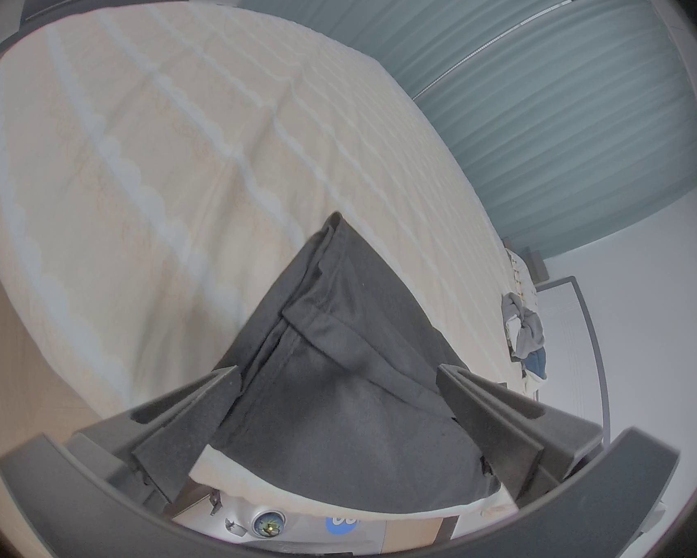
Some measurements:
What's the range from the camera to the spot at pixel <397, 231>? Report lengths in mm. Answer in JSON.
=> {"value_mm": 272}
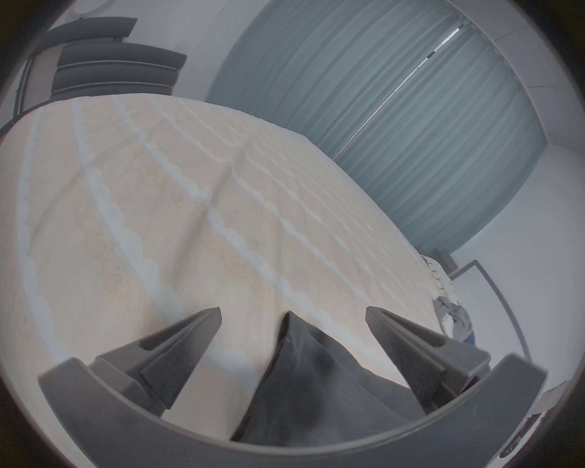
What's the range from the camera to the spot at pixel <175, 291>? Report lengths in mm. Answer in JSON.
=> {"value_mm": 82}
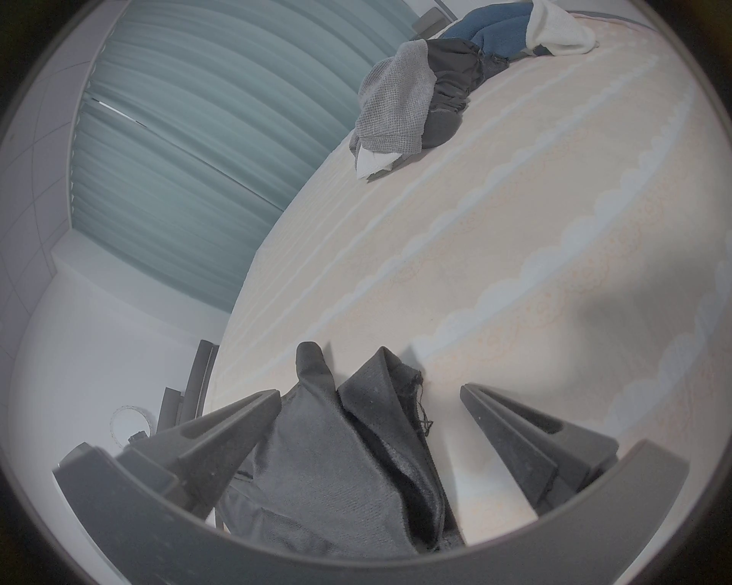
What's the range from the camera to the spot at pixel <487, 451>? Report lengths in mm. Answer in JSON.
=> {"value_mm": 65}
